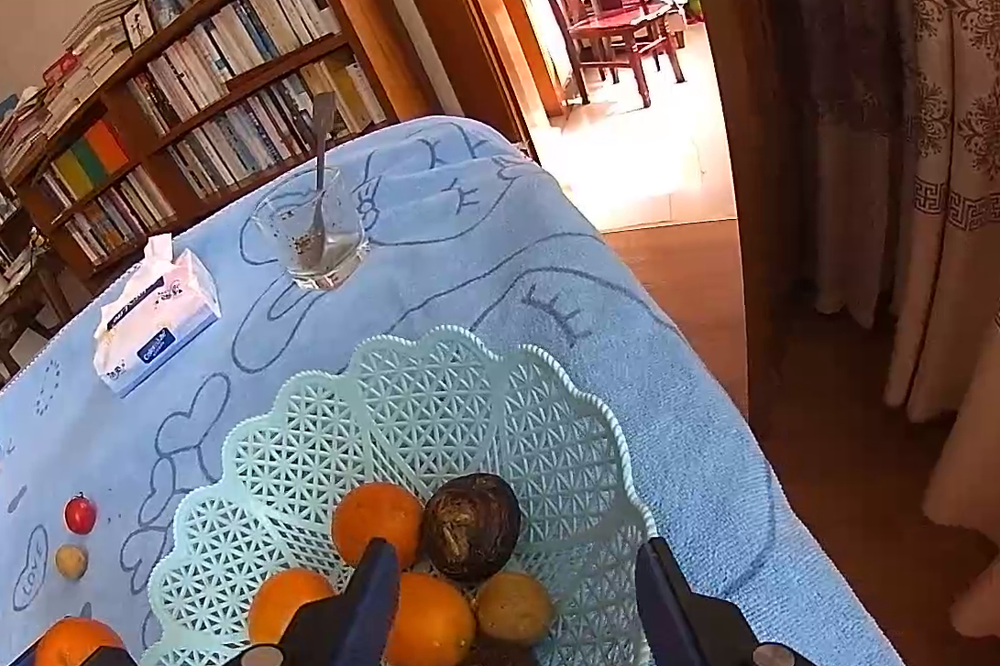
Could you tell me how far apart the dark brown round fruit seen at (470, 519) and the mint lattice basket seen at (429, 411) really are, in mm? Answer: About 60 millimeters apart.
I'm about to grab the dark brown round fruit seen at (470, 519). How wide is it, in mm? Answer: Around 37 millimeters across.
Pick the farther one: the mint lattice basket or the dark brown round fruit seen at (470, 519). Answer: The farther one is the mint lattice basket.
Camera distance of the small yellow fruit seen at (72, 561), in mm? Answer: Looks like 297 millimeters.
